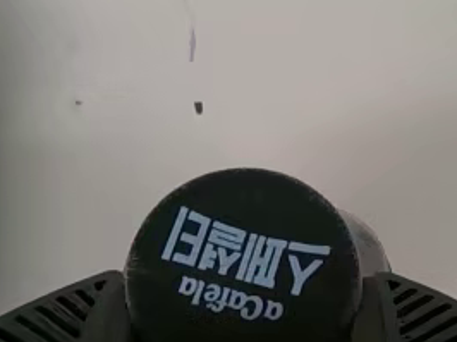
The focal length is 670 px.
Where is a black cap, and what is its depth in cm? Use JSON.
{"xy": [244, 267], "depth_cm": 11.0}
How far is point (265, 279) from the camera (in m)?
0.11
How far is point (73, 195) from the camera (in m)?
0.31
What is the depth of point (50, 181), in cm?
31.2
